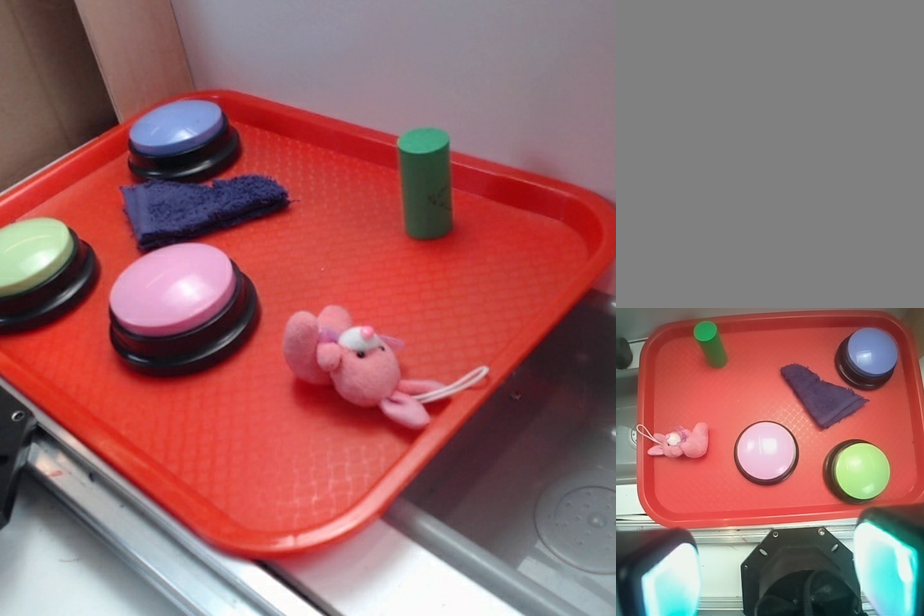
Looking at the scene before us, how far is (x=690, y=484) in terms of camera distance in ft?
0.96

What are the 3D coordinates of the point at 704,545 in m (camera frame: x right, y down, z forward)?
(-0.091, 0.115, 0.291)

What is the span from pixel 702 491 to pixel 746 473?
2.86 inches

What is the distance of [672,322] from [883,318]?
308 mm

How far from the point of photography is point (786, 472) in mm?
262

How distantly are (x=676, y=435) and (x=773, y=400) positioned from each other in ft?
0.44

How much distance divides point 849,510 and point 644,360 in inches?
13.81

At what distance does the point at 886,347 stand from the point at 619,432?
1.334ft

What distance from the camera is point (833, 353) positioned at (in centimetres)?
29.5

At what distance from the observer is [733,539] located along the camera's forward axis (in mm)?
285

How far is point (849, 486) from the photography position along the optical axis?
0.823 feet

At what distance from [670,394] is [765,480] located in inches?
7.32

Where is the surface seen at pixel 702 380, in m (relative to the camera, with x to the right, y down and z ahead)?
(-0.096, -0.116, 0.302)

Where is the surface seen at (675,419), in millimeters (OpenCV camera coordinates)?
(-133, -59, 299)

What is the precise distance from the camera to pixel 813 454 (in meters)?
0.28

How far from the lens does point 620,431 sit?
0.33m

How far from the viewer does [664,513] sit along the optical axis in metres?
0.28

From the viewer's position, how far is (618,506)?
29.9 cm
